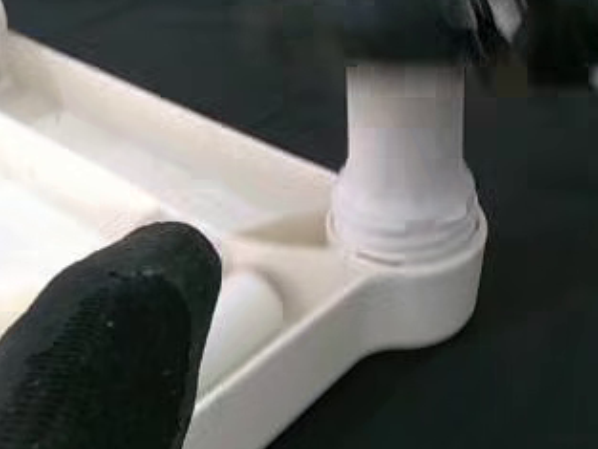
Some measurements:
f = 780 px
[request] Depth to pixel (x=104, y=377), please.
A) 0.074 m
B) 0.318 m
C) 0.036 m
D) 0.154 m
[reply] A
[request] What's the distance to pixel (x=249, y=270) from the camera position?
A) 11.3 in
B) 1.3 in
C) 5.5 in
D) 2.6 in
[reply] A
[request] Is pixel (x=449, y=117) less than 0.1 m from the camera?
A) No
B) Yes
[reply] A
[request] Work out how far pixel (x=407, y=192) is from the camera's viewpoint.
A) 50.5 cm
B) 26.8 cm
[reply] B
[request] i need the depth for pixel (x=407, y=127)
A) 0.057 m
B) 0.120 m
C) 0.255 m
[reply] C
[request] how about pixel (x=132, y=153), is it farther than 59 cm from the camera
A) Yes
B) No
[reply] B
